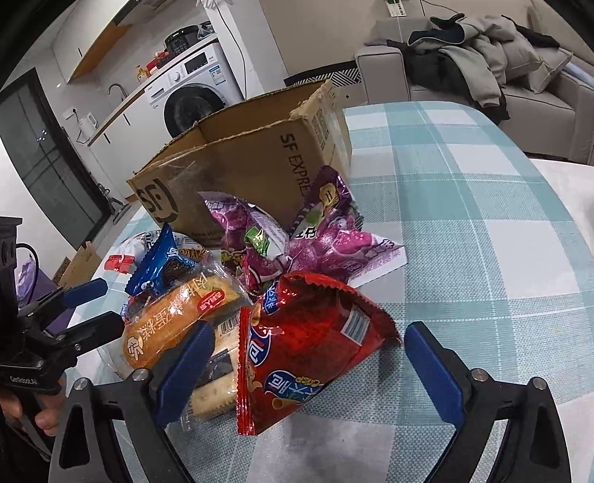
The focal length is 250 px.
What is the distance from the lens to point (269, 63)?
1.219 m

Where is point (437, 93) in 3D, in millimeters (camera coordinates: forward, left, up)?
(741, -564, 625)

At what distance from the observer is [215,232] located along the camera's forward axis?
21.9cm

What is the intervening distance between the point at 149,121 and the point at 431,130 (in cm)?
185.4

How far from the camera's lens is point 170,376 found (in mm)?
62

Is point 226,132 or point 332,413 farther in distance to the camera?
point 226,132

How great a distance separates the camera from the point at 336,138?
0.198 meters

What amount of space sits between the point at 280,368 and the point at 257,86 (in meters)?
1.411

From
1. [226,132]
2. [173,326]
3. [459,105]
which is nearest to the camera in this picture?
[173,326]

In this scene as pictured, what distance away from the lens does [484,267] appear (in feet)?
0.436

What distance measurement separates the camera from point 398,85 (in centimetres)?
79.3

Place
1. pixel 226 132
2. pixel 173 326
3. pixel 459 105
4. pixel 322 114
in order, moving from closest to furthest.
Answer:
pixel 173 326 → pixel 322 114 → pixel 226 132 → pixel 459 105

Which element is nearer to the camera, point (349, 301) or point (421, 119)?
point (349, 301)

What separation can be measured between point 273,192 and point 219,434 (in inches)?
6.68

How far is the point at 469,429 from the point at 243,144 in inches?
6.79

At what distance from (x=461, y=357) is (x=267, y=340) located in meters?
0.109

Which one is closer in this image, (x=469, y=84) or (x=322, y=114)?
(x=322, y=114)

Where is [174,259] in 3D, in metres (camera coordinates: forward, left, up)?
(0.174, 0.097, -0.013)

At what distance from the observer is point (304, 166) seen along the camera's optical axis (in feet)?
0.486

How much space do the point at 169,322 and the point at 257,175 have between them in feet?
0.381

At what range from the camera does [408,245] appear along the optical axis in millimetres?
170

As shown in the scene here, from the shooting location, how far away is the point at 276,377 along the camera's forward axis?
3.45 inches

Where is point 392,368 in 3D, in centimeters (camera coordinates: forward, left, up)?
(11.6, -5.3, -7.1)
